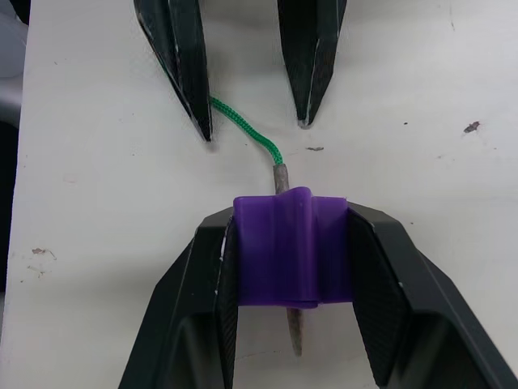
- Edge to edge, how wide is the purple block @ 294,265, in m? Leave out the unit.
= 0.027
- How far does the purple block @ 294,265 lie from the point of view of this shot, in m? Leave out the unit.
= 0.075
